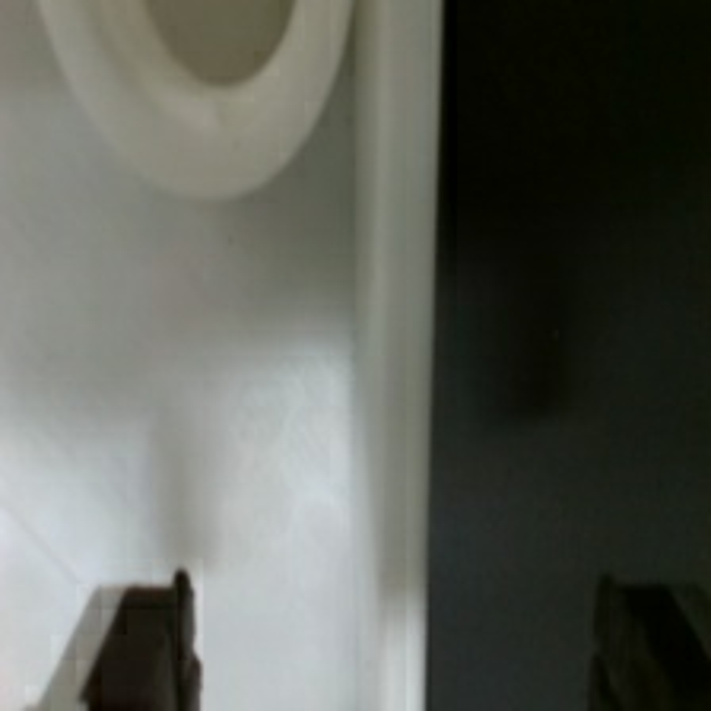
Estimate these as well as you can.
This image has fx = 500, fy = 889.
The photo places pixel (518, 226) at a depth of 4.0 inches.
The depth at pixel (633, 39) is 3.8 inches.
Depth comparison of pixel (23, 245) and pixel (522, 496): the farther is pixel (522, 496).
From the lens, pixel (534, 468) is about 4.5 inches away.
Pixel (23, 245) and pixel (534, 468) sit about 4.2 inches from each other.
